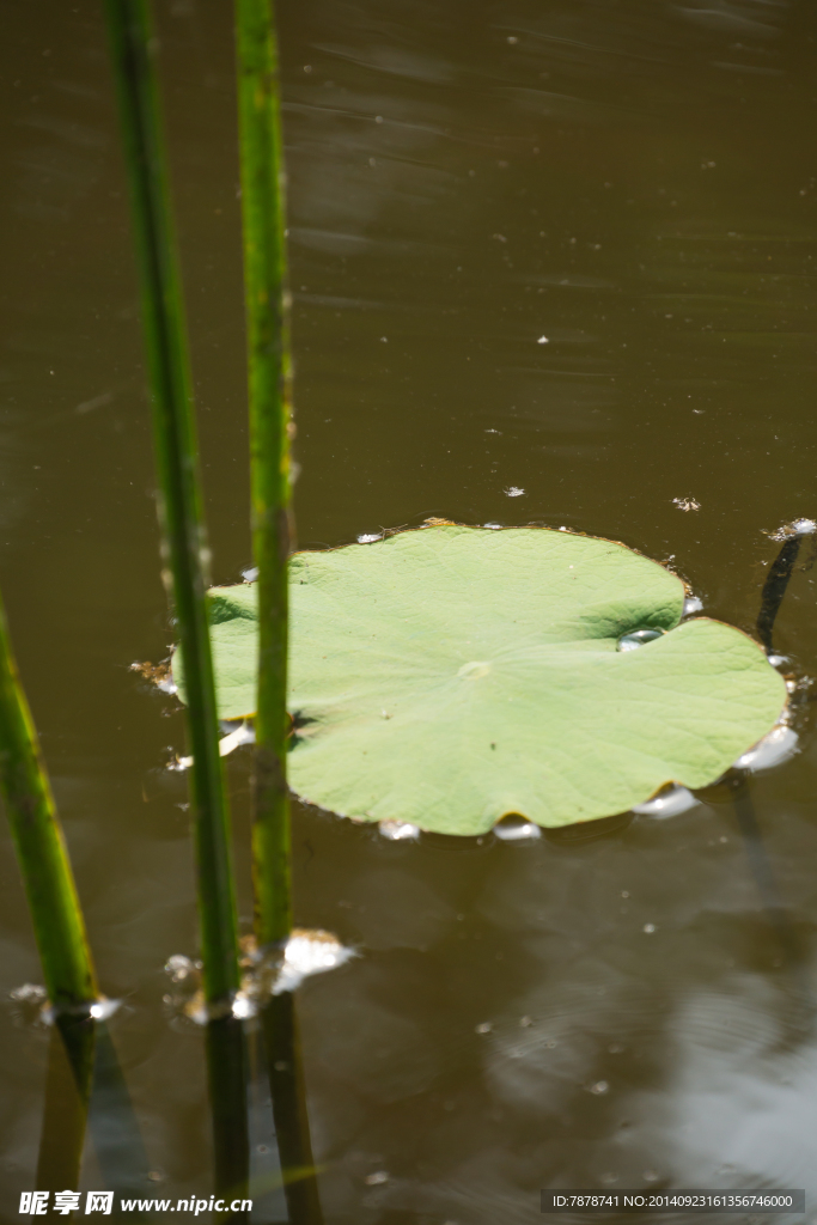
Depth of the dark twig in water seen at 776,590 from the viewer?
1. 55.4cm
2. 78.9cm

1

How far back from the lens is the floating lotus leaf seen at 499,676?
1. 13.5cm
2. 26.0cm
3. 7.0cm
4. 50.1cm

4

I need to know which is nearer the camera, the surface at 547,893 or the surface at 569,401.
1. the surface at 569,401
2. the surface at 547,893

2

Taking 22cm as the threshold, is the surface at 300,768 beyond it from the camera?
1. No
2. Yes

2

